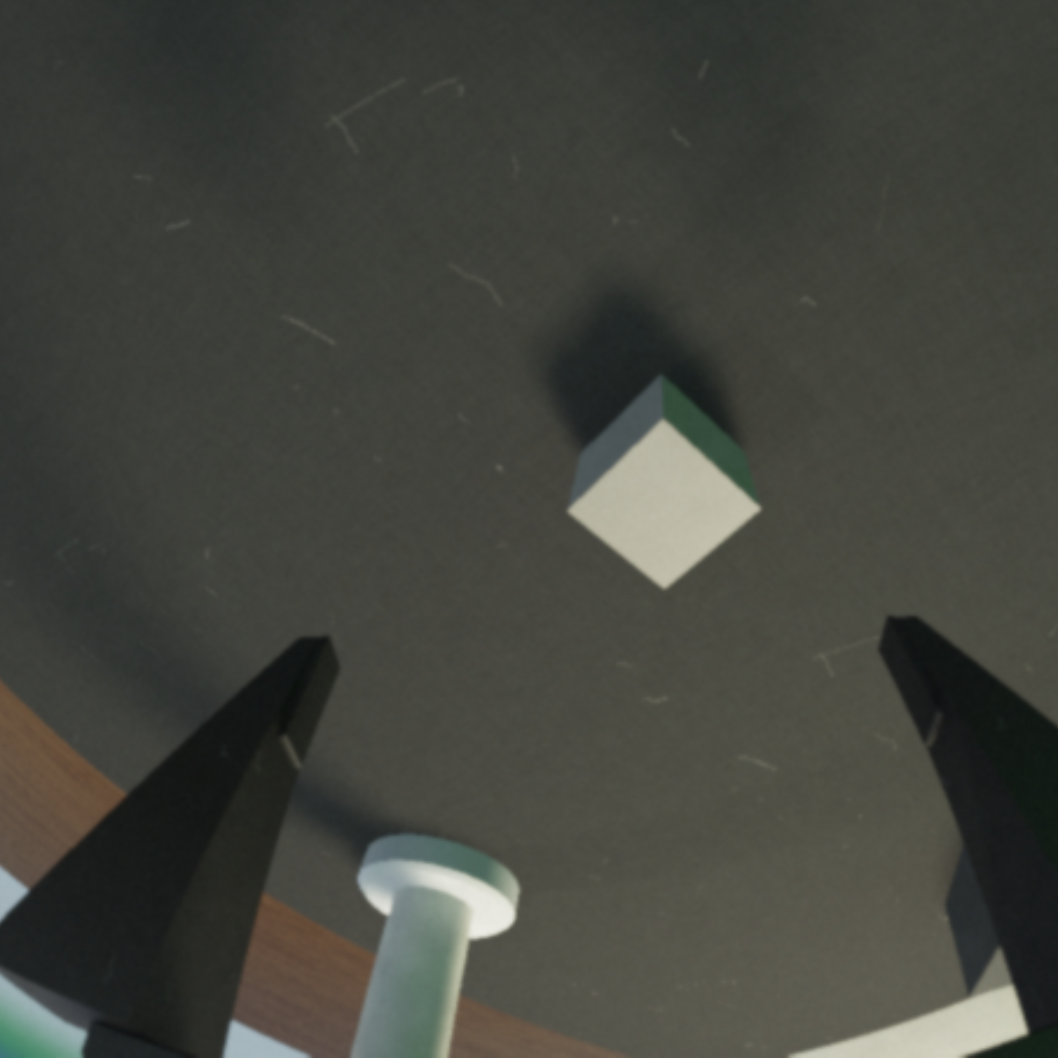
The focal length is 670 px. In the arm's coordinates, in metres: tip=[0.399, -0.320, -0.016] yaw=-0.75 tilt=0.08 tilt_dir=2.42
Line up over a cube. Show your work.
Cube: at (663, 483)
Going straight down, the gripper lands at: (621, 500)
Error right in the picture ≈ 0.011 m
Error up in the picture ≈ 0.005 m
Picture right, in the arm's axes = (cos(yaw), sin(yaw)) = (cos(-0.75), sin(-0.75)) = (0.732, -0.682)
Picture up, in the arm's axes = (-sin(yaw), cos(yaw)) = (0.682, 0.732)
Move = error right × picture right + error up × picture up = 0.011 × (0.732, -0.682) + 0.005 × (0.682, 0.732) = (0.011, -0.004) m
Goal = tip + move = (0.399, -0.320) + (0.011, -0.004) = (0.410, -0.324) m
Distance to move = √(0.011² + (-0.004)²) = 0.012 m
Already lined up (within 0.02 m)? 0.012 < 0.02, so yes
